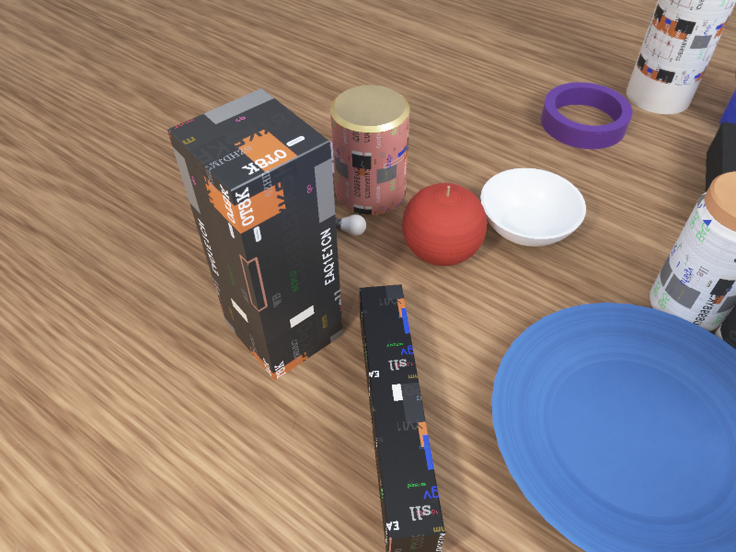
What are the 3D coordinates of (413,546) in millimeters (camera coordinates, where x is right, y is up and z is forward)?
(29, -174, 400)

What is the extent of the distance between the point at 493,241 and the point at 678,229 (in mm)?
187

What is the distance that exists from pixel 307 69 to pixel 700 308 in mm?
556

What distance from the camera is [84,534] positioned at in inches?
17.03

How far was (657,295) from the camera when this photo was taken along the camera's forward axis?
541 millimetres

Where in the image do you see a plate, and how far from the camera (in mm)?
[622,429], 477 mm

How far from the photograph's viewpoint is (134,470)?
1.518 feet

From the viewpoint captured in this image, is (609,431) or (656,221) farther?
(656,221)

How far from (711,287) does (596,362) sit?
4.18 inches

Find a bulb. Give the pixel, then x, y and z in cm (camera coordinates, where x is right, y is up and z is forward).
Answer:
(351, 224), at (-1.6, 5.0, 60.4)

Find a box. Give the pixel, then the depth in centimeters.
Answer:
(265, 224), 39.0 centimeters

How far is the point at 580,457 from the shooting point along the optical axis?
462mm

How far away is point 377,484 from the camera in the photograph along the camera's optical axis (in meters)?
0.454

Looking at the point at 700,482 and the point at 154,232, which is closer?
the point at 700,482

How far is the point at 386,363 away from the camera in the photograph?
46.8 cm

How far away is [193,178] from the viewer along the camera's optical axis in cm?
40.0

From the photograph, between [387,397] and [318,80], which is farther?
[318,80]

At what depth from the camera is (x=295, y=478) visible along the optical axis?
458mm

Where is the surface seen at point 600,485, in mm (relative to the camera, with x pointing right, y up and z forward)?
(168, -151, 449)

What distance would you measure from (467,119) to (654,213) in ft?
0.786
